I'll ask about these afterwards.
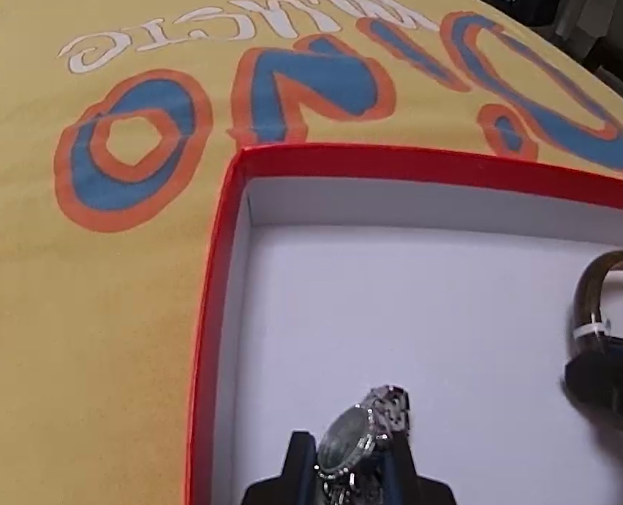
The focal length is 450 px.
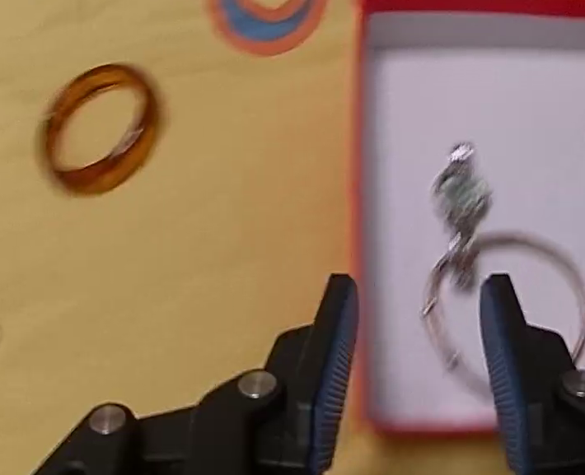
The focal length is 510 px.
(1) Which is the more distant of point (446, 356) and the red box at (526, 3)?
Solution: red box at (526, 3)
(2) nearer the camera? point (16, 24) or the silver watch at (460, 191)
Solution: silver watch at (460, 191)
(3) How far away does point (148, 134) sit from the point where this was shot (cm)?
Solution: 24.3
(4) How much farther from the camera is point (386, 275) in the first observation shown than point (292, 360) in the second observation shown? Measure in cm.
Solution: 6.8
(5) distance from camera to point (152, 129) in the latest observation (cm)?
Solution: 24.6
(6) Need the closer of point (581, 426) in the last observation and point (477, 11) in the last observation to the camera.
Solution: point (581, 426) in the last observation
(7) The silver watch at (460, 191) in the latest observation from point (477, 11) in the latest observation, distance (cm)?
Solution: 10.0
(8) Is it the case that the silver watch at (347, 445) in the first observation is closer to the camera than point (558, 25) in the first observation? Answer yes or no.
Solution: Yes.
